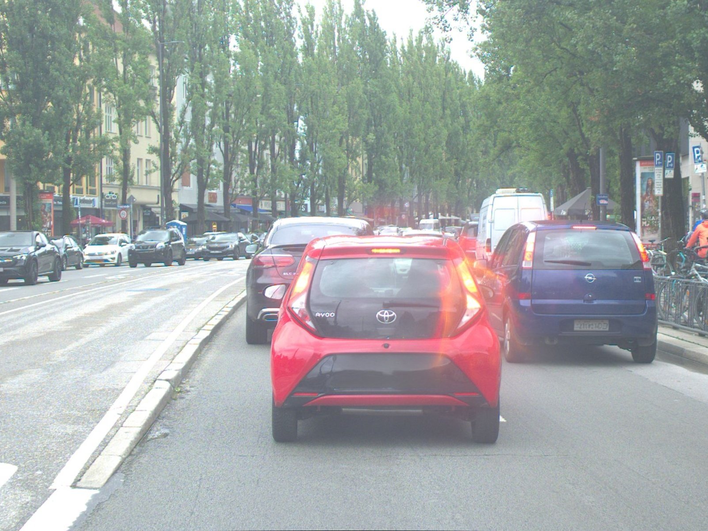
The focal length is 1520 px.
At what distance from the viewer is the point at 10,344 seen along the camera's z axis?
1814 centimetres

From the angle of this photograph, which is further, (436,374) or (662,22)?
(662,22)

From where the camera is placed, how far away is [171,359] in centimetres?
1621

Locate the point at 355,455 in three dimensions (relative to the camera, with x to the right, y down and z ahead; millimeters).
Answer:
(8, 1283, 10327)

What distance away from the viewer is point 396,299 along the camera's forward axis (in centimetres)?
1039

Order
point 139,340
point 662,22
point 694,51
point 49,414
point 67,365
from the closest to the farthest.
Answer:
point 49,414 < point 67,365 < point 139,340 < point 694,51 < point 662,22

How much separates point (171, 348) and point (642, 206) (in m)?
37.8

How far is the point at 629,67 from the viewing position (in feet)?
121

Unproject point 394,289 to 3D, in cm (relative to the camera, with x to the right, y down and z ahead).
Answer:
(27, 16, 1028)

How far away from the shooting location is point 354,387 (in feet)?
33.5

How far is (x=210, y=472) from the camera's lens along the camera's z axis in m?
9.62

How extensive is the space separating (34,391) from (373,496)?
5532mm

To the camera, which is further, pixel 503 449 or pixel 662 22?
pixel 662 22

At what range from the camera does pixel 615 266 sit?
16.3m

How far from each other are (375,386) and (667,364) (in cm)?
705

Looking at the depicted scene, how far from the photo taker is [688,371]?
1662 centimetres

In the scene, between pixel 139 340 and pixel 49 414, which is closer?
pixel 49 414

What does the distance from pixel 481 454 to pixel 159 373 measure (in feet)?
16.8

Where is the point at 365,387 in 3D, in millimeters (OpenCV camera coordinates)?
(76, 819, 10271)

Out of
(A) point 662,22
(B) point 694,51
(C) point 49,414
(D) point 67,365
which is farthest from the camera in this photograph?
(A) point 662,22

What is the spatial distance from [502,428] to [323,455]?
48.9 inches

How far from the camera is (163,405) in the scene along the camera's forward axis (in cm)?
1244

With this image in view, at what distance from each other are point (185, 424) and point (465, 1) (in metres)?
28.6
